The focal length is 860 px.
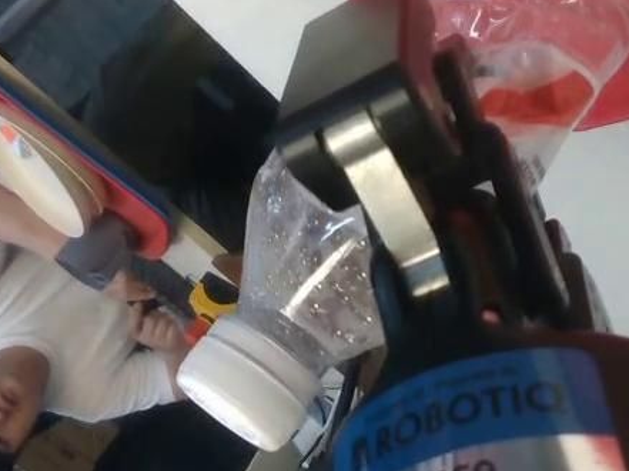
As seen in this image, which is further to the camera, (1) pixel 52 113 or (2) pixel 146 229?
(2) pixel 146 229

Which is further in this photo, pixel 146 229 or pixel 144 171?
pixel 144 171

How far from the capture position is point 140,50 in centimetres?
172.2

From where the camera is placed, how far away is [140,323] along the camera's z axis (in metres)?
1.704

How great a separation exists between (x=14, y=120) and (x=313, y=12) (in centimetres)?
76.3

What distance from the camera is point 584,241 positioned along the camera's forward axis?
0.557 m

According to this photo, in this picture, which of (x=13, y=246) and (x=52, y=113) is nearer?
(x=52, y=113)

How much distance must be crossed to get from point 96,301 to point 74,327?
0.069 m

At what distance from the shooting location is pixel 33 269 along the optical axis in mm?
1879

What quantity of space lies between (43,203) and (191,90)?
551 millimetres

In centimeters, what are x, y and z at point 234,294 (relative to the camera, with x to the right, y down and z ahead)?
(-12.2, 9.0, 133.4)

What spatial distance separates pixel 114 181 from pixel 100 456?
241.8 cm

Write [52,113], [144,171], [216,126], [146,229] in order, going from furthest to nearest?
[216,126]
[144,171]
[146,229]
[52,113]

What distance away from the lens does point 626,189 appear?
486mm

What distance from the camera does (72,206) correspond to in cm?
123.0

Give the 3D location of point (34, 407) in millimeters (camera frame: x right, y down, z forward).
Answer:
(-566, 348, 1814)

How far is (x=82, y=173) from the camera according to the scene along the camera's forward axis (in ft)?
3.951

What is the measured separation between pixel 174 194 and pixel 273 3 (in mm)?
1289

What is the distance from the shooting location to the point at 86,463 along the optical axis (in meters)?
3.354

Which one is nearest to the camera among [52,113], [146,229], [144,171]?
[52,113]

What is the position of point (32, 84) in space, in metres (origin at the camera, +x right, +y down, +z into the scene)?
(-0.377, -0.202, 1.186)

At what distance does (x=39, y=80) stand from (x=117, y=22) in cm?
84.1

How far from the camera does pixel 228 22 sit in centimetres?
59.1
